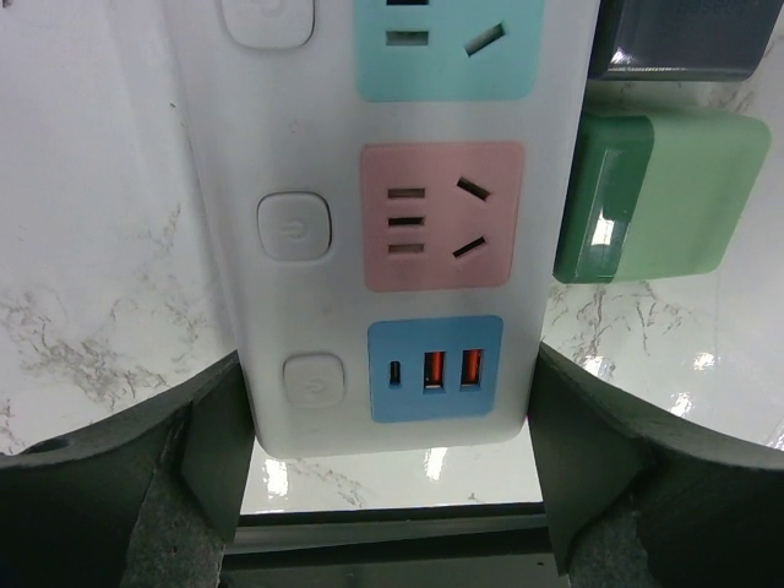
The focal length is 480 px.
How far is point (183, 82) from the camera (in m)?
0.087
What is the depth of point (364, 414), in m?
0.129
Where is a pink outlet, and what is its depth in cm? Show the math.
Location: (439, 201)
Opposite edges: (364, 218), (518, 214)
Size in pixels = √((518 - 364)² + (218 - 214)²) = 154 px
True size ≈ 3.3 cm
Distance from the camera = focal length · true size / size in pixels = 480 · 3.3 / 154 = 10.3 cm
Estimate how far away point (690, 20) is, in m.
0.090
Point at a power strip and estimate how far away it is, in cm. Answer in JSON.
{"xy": [385, 141], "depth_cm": 9.4}
